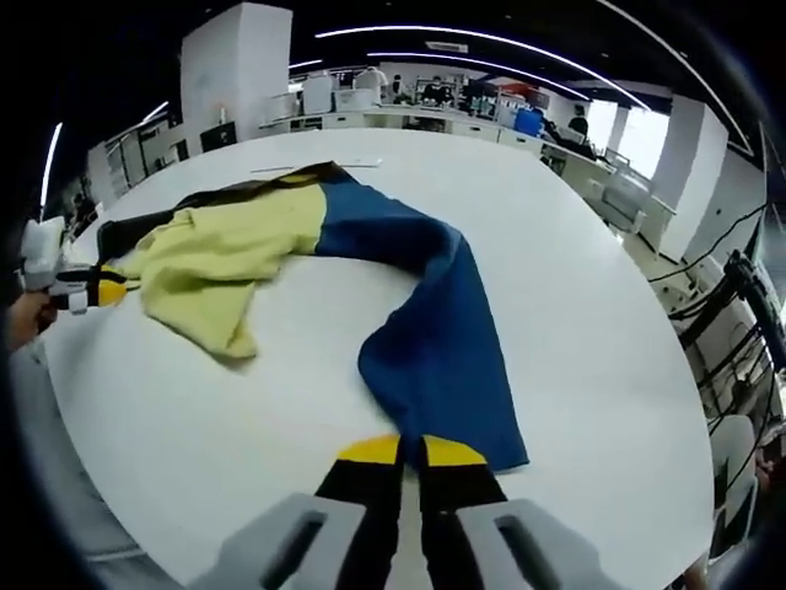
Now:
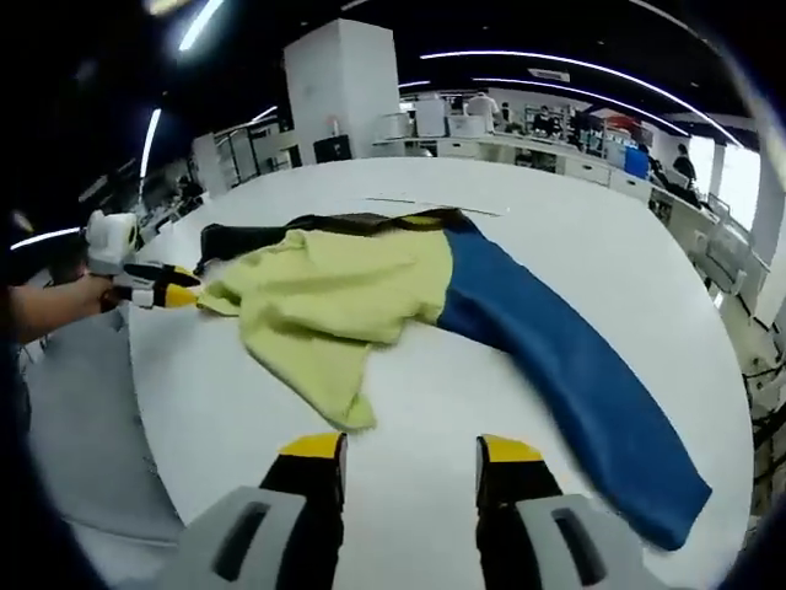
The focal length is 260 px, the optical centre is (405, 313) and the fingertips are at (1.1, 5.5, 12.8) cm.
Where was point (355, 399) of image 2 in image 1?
[237, 333]
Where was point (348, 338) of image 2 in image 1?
[233, 281]
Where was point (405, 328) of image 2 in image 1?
[285, 262]
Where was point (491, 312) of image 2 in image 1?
[365, 236]
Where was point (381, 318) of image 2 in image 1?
[261, 259]
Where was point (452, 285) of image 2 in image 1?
[326, 222]
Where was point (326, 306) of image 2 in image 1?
[212, 259]
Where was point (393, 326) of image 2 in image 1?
[273, 262]
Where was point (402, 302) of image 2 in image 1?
[280, 243]
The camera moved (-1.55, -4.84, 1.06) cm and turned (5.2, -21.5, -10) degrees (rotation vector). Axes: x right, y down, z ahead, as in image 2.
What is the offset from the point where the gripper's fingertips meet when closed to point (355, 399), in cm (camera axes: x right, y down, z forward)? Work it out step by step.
Match in image 1: (237, 333)
Lens distortion: too large to triangulate
Depth by eye ≈ 17.5 cm
Right of the camera ≈ -3.6 cm
Down from the camera ≈ 6.1 cm
Offset = (right, down, depth) − fingertips = (-3.6, 6.1, 17.5) − (1.1, 5.5, 12.8) = (-4.7, 0.6, 4.7) cm
Would the fingertips close on that exact spot? no
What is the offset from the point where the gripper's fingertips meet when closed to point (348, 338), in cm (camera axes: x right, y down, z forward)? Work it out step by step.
Match in image 1: (233, 281)
Lens distortion: too large to triangulate
Depth by eye ≈ 22.0 cm
Right of the camera ≈ -5.0 cm
Down from the camera ≈ 2.2 cm
Offset = (right, down, depth) − fingertips = (-5.0, 2.2, 22.0) − (1.1, 5.5, 12.8) = (-6.1, -3.3, 9.2) cm
Would the fingertips close on that exact spot? no
